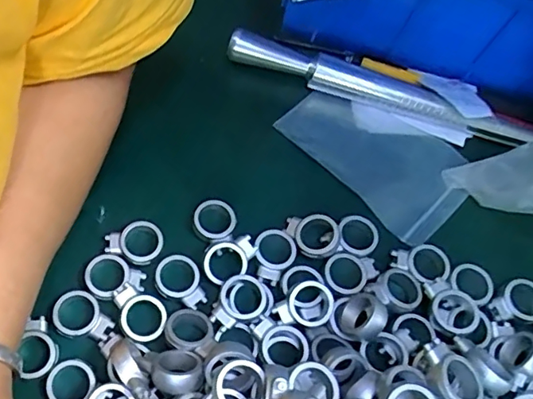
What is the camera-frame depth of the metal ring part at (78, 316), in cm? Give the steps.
Edge pixels: (52, 323), (114, 323)
Physical size across the view ≈ 3.4 cm
Size in pixels = 114 − 52 = 62 px
Focal length ≈ 520 px
Depth = focal length × physical size / size in pixels = 520 × 3.4 / 62 = 28.5 cm
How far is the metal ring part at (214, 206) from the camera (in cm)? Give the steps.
Edge pixels: (192, 219), (236, 219)
Physical size across the view ≈ 2.7 cm
Size in pixels = 236 − 192 = 44 px
Depth = focal length × physical size / size in pixels = 520 × 2.7 / 44 = 31.9 cm
